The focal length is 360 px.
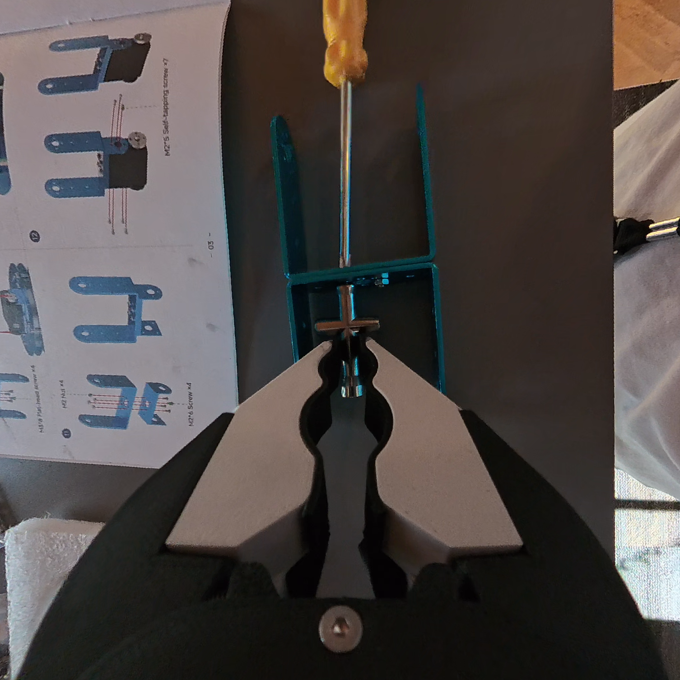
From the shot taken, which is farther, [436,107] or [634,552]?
[634,552]

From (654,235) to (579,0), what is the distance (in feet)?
0.349

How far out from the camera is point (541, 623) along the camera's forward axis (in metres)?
0.049

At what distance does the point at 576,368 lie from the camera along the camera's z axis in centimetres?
14.3

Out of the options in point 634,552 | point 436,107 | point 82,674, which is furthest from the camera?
point 634,552

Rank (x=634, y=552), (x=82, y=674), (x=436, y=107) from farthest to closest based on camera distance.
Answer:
(x=634, y=552) > (x=436, y=107) > (x=82, y=674)

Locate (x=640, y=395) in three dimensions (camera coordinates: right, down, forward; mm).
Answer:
(168, 33, 195)

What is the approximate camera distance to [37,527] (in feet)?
0.581

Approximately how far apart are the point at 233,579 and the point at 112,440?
160 millimetres

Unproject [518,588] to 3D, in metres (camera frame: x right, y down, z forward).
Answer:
(0.029, 0.040, 0.053)

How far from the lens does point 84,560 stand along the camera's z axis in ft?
0.199

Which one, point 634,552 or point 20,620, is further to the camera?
point 634,552

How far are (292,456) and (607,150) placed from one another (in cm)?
16.1

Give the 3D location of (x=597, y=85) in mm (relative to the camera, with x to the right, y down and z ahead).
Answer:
(97, -94, 144)

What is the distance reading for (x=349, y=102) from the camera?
0.150 m

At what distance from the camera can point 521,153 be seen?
14.9cm

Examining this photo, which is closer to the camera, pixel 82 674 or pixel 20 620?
pixel 82 674

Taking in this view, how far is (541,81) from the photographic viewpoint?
148 millimetres

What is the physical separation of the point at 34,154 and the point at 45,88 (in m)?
0.028

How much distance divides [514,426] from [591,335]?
0.047 meters

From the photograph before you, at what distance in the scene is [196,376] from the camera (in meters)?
0.173

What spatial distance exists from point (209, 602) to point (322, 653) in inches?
0.71

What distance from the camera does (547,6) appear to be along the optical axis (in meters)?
0.148
